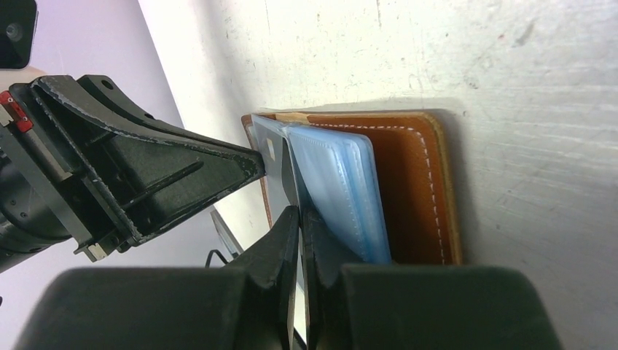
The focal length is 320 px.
Checking alignment with the brown cover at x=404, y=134: does the arm go left or right?
[A] left
[B] right
Answer:
B
